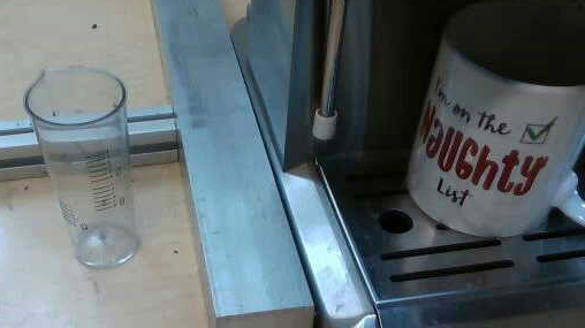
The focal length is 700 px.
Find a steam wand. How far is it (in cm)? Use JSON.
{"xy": [329, 67], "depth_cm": 36.6}
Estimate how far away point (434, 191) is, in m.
0.37
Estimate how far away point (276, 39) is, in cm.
40.6
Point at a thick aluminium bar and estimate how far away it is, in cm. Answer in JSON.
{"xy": [228, 188], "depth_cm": 41.2}
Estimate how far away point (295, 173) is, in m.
0.42
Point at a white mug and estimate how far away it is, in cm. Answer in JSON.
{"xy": [500, 142], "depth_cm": 33.1}
